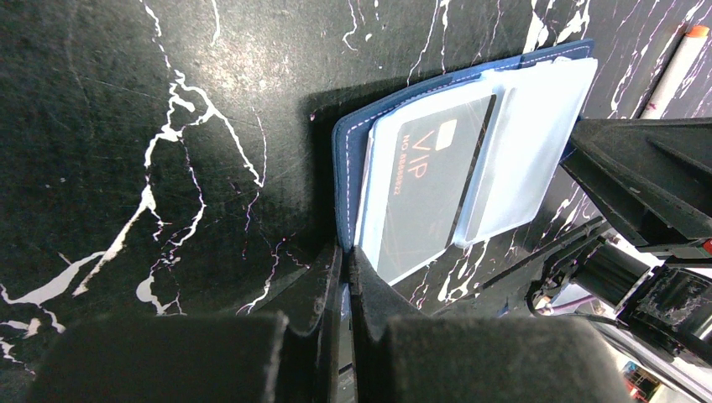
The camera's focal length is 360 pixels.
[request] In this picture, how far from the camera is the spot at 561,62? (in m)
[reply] 0.162 m, roughly.
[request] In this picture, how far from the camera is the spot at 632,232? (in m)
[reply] 0.215 m, roughly.
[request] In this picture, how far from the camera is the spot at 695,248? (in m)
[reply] 0.180 m, roughly.
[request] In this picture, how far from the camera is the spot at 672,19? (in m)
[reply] 0.240 m, roughly.
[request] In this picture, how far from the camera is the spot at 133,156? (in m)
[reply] 0.088 m, roughly.
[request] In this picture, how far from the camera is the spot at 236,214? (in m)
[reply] 0.115 m, roughly.
